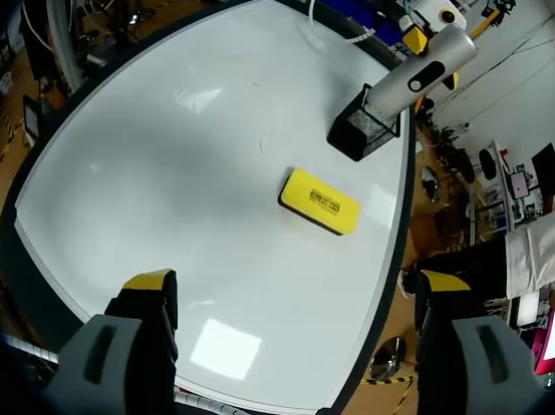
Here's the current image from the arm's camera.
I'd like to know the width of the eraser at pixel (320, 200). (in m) 0.054
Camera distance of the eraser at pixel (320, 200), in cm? 27.4
